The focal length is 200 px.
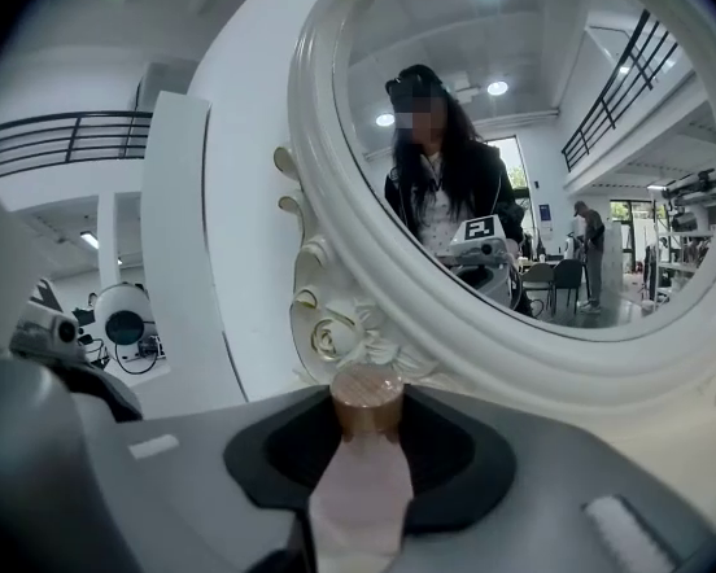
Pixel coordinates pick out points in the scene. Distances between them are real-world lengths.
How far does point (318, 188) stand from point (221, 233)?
520 millimetres

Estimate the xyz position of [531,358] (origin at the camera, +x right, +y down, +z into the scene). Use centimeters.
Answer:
(11.3, 4.8, 9.7)

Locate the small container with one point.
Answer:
(363, 481)

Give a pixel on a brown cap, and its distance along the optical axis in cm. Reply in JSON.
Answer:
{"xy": [367, 397], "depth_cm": 8.8}

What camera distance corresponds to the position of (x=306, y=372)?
0.845 feet

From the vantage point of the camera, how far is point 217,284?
66.4 cm

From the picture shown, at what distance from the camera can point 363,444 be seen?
90mm

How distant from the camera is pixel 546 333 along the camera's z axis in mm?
106

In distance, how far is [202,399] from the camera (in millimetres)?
619

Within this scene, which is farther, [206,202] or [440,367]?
[206,202]

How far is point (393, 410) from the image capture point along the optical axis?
8.6 centimetres

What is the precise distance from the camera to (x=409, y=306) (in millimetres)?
141

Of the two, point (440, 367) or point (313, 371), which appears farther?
point (313, 371)

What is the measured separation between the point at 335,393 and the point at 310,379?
184 mm

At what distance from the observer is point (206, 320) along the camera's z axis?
2.197 feet

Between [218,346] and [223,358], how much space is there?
5.6cm

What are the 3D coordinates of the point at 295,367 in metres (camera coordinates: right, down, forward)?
(-0.096, 0.122, 0.277)

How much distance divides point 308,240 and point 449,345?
171 millimetres

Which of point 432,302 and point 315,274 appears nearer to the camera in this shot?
point 432,302
